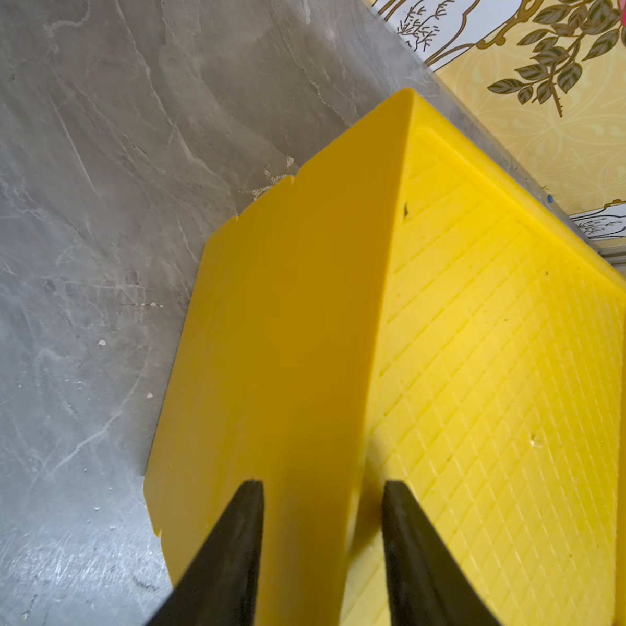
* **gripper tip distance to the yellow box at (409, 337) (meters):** 0.050
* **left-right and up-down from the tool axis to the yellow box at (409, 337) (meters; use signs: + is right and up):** (0.028, 0.033)
